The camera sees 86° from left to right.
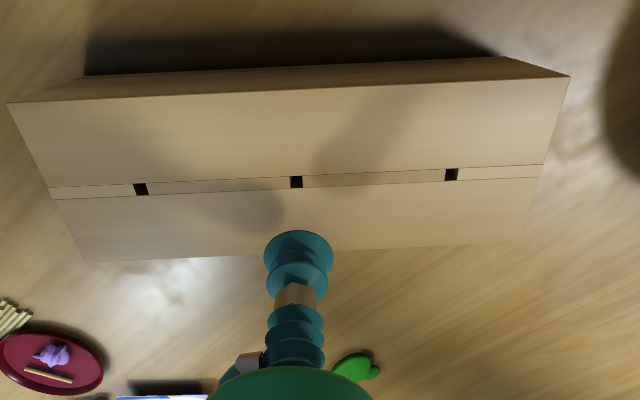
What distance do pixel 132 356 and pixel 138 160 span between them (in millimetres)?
195

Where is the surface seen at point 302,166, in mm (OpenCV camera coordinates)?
(-7, -13, 130)

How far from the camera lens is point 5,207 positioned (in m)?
0.187

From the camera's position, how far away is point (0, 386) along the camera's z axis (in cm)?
26.9

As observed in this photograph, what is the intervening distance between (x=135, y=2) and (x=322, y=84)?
0.290 feet

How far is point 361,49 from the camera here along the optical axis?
0.151m

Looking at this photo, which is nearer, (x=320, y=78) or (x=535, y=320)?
(x=320, y=78)

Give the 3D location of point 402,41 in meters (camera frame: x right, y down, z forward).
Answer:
(0.036, -0.069, 0.150)

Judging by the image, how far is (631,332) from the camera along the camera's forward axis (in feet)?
0.834

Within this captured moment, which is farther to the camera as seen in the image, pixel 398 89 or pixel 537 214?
pixel 537 214

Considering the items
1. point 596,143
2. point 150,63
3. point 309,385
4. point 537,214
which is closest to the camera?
point 309,385

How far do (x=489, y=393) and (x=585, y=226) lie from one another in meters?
0.171

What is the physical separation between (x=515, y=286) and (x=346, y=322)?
115 mm

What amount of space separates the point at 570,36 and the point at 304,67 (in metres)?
0.117

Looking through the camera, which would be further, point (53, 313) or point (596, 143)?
point (53, 313)

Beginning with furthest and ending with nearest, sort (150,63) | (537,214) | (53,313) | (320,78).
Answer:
1. (53,313)
2. (537,214)
3. (150,63)
4. (320,78)

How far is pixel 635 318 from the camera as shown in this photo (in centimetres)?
24.6

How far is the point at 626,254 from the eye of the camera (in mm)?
216

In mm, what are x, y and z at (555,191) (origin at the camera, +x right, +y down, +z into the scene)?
(130, -5, 191)

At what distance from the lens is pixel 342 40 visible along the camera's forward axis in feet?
0.490

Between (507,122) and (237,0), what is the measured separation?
11.5 cm

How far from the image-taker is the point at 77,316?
0.231m

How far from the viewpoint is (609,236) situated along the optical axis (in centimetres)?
20.8
